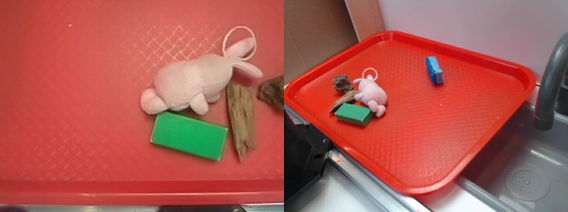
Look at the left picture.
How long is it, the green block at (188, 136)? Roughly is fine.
about 6 cm

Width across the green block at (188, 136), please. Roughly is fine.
about 3 cm

